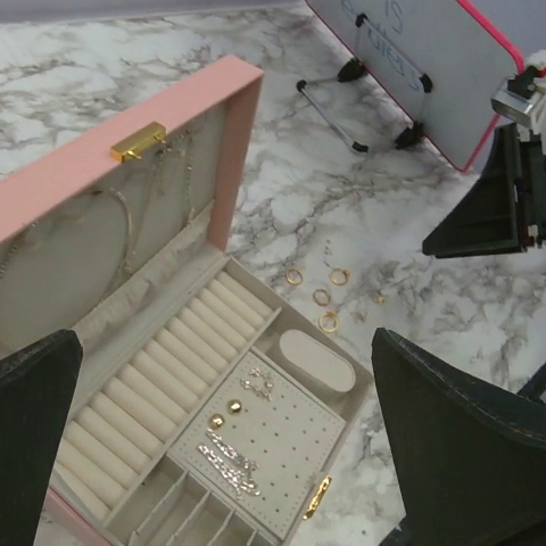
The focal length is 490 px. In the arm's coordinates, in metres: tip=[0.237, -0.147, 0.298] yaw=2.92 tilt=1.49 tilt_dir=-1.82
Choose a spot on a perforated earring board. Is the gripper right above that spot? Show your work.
Perforated earring board: pixel (284, 429)
Going straight down, the gripper lands at: (125, 490)
Offset right in the image ≈ 0.111 m
Offset up in the image ≈ 0.051 m
Image right, in the arm's axes = (cos(yaw), sin(yaw)) = (cos(2.92), sin(2.92)) = (-0.976, 0.220)
Image up, in the arm's axes = (-sin(yaw), cos(yaw)) = (-0.220, -0.976)
Move = offset right × image right + offset up × image up = 0.111 × (-0.976, 0.220) + 0.051 × (-0.220, -0.976) = (-0.120, -0.025) m
Goal = tip + move = (0.237, -0.147) + (-0.120, -0.025) = (0.117, -0.172) m
Length of the move = √((-0.120)² + (-0.025)²) = 0.123 m
Lined up (within 0.02 m)? 0.123 ≥ 0.02, so no
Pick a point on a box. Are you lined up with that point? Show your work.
Box: pixel (81, 249)
Going straight down, the gripper lands at: (125, 490)
Offset right in the image ≈ -0.053 m
Offset up in the image ≈ 0.099 m
Image right, in the arm's axes = (cos(yaw), sin(yaw)) = (cos(2.92), sin(2.92)) = (-0.976, 0.220)
Image up, in the arm's axes = (-sin(yaw), cos(yaw)) = (-0.220, -0.976)
Move = offset right × image right + offset up × image up = -0.053 × (-0.976, 0.220) + 0.099 × (-0.220, -0.976) = (0.030, -0.108) m
Goal = tip + move = (0.237, -0.147) + (0.030, -0.108) = (0.267, -0.255) m
Length of the move = √(0.030² + (-0.108)²) = 0.112 m
Lined up (within 0.02 m)? 0.112 ≥ 0.02, so no
